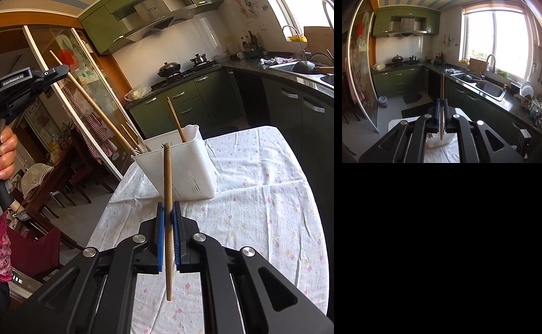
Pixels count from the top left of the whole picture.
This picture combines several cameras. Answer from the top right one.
[INFO] the white utensil caddy near (440,141) z distance from camera: 0.28 metres
[INFO] the sink near (488,89) camera range: 0.96 metres
[INFO] the point at (408,97) distance from viewpoint: 1.83 metres
[INFO] distance camera to the point at (447,147): 0.30 metres
[INFO] distance camera to the point at (440,60): 1.87 metres
[INFO] the point at (439,80) camera depth: 1.29 metres
[INFO] the point at (480,60) observed depth: 1.26 metres
[INFO] Euclidean distance the point at (439,80) to the white utensil caddy near (440,141): 1.05 metres
